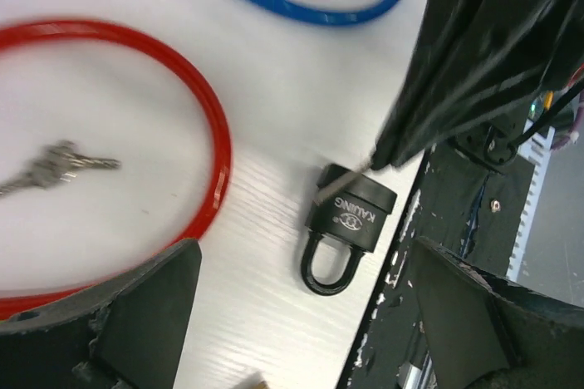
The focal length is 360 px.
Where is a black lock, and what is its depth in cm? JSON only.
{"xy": [347, 219], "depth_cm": 24.9}
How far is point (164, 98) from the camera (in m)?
0.240
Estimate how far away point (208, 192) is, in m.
0.237
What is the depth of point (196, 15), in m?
0.253
